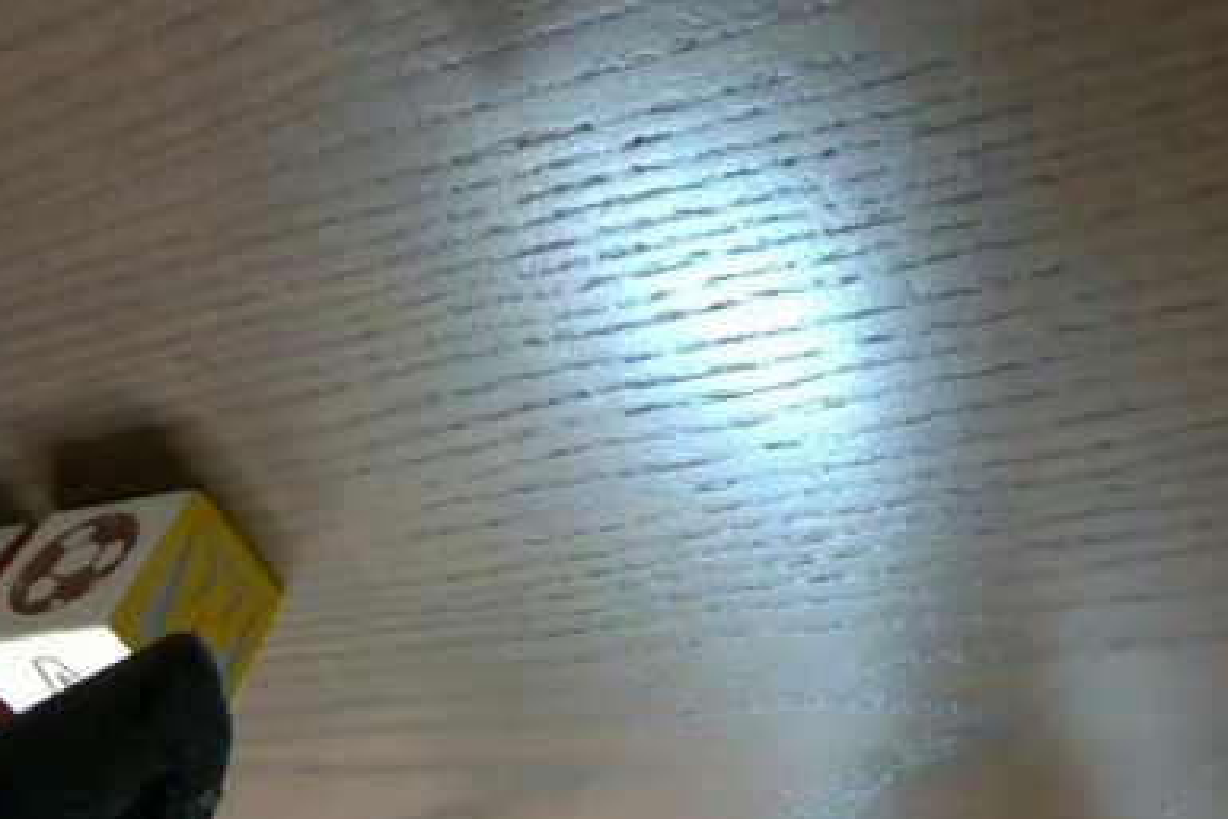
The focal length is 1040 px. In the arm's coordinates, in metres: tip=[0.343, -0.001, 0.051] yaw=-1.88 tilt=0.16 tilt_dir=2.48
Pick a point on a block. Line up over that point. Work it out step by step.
Block: pixel (135, 568)
Going straight down, the gripper lands at: (744, 342)
Error right in the picture ≈ -0.094 m
Error up in the picture ≈ -0.037 m
Picture right, in the arm's axes = (cos(yaw), sin(yaw)) = (cos(-1.88), sin(-1.88)) = (-0.304, -0.953)
Picture up, in the arm's axes = (-sin(yaw), cos(yaw)) = (0.953, -0.304)
Move = error right * picture right + error up * picture up = -0.094 * (-0.304, -0.953) + (-0.037) * (0.953, -0.304) = (-0.007, 0.101) m
Target = tip + move = (0.343, -0.001) + (-0.007, 0.101) = (0.336, 0.100) m
Distance to move = sqrt((-0.007)^2 + 0.101^2) = 0.101 m
Lined up already (within 0.02 m)? 0.101 >= 0.02, so no
